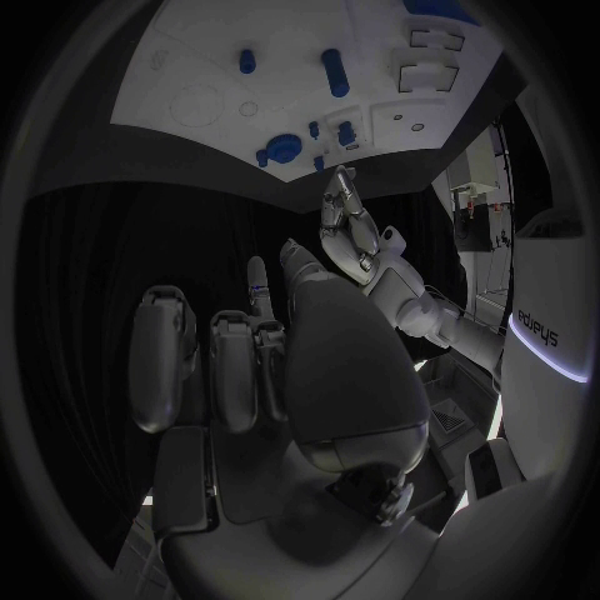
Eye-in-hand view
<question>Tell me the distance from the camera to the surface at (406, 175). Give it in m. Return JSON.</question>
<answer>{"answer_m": 0.398}</answer>
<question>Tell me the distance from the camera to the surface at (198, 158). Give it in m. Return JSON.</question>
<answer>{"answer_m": 0.213}</answer>
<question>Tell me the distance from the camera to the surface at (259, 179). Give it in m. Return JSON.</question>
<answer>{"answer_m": 0.367}</answer>
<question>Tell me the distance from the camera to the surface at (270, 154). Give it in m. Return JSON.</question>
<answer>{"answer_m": 0.241}</answer>
